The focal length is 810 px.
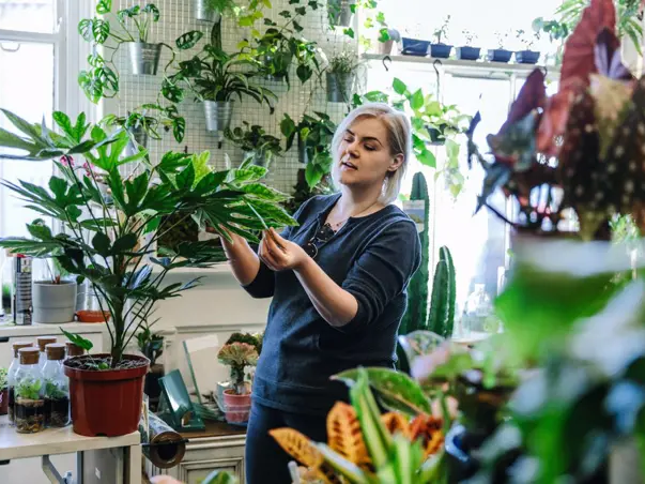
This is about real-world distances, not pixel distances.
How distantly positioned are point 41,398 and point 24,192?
0.64m

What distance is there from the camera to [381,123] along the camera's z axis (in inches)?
98.9

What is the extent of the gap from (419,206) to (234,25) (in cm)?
127

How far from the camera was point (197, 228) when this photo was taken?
383cm

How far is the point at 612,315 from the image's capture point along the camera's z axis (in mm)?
427

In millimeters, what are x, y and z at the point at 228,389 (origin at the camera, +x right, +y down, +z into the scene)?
(-403, 630, 3464)

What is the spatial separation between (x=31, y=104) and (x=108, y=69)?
2.51ft

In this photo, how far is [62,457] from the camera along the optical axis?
11.9 feet

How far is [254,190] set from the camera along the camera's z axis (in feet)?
6.45

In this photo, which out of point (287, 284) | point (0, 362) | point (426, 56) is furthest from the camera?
point (426, 56)

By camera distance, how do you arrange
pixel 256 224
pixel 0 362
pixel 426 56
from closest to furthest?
pixel 256 224, pixel 0 362, pixel 426 56

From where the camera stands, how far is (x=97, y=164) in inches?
77.6

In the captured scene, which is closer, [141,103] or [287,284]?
[287,284]

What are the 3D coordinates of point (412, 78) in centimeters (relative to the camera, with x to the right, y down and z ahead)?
(52, -94, 461)

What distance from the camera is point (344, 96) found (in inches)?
157

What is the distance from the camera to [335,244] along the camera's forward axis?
2.41 metres

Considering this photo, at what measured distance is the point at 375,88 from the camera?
4460 millimetres

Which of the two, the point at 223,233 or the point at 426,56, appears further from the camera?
the point at 426,56

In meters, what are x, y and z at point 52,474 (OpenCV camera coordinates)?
(-0.80, 0.69, 2.42)

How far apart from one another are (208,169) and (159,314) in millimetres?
1889

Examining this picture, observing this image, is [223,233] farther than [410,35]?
No

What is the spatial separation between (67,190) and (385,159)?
96 cm

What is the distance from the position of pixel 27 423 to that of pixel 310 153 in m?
2.05
